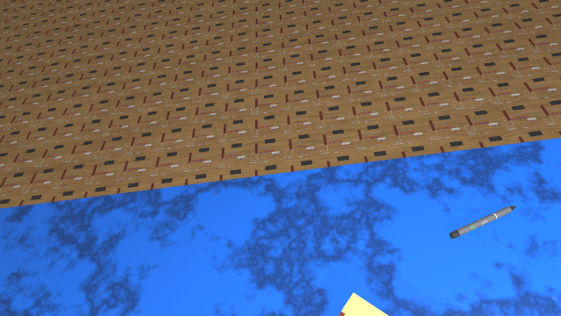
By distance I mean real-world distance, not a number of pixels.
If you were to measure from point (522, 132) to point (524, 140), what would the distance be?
0.042 meters

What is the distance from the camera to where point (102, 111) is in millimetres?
2006

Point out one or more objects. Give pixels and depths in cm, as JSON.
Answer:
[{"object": "pen", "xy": [481, 222], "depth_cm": 43.4}]

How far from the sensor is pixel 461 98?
166.9 centimetres

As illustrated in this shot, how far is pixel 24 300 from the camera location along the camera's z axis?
46.7 cm

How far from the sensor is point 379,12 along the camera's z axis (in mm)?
2201

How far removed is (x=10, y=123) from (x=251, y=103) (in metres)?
1.341

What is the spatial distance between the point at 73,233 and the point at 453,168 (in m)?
0.519

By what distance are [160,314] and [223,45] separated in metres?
1.999

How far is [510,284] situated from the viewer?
1.291 ft

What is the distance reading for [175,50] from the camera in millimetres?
2275

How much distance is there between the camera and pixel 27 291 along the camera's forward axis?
0.474 m

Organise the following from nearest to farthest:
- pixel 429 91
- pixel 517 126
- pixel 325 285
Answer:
pixel 325 285 → pixel 517 126 → pixel 429 91

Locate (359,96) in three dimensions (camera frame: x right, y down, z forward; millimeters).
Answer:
(372, -289, 1778)

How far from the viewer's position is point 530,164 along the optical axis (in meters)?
0.481

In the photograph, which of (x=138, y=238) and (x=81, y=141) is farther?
(x=81, y=141)

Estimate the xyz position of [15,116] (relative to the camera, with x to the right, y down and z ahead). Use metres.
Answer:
(-1.463, -0.230, 2.095)

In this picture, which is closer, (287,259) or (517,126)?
(287,259)
